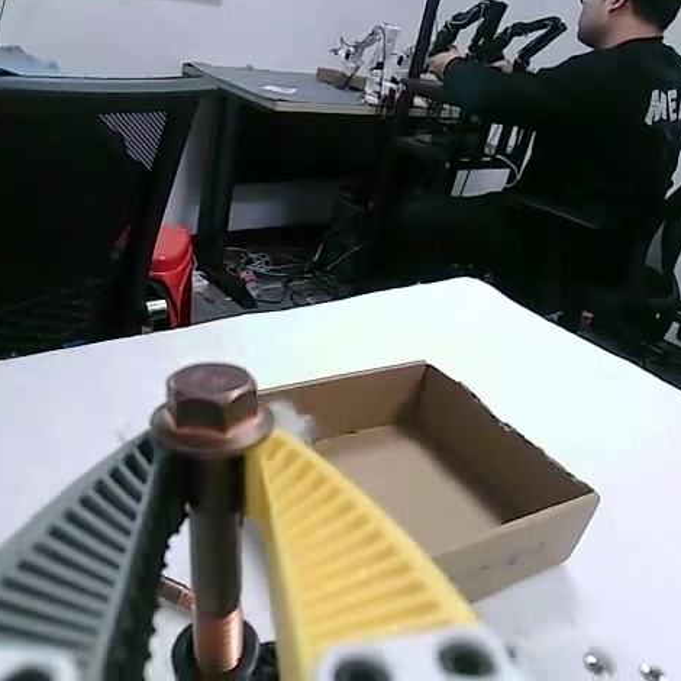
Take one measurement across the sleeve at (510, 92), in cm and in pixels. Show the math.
Physical size: about 38.1 cm
Edges: (448, 94), (598, 91)
Size in pixels = sqrt((598 - 448)^2 + (94 - 91)^2) = 150 px
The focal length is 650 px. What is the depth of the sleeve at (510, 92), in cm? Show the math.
Distance = focal length * physical size / size in pixels = 650 * 38.1 / 150 = 165.1 cm
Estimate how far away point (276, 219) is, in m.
2.487
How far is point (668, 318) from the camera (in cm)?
165.0
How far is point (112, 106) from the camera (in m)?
0.591
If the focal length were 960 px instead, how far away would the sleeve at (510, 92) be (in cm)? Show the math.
Distance = focal length * physical size / size in pixels = 960 * 38.1 / 150 = 243.8 cm
